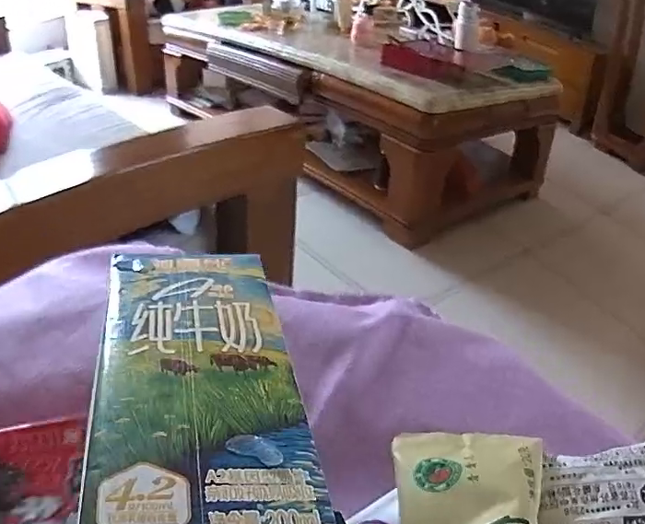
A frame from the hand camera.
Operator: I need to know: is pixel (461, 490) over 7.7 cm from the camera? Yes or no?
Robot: yes
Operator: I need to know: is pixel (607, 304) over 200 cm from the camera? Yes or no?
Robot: no
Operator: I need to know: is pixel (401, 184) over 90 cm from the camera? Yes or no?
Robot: yes
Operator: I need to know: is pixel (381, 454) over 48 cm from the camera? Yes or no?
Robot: no
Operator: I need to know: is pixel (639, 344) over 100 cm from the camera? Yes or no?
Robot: yes
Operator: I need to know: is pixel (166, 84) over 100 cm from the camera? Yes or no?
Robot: yes
